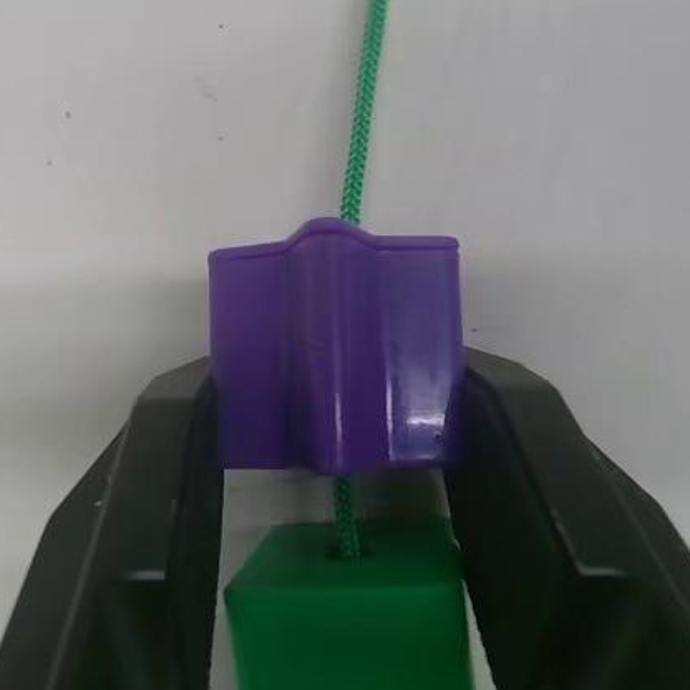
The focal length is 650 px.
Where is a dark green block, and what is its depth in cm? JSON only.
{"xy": [344, 611], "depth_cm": 7.9}
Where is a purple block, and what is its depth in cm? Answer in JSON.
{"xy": [334, 350], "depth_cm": 7.6}
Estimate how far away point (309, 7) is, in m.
0.107
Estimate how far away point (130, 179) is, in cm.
11.4
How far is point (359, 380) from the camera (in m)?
0.076
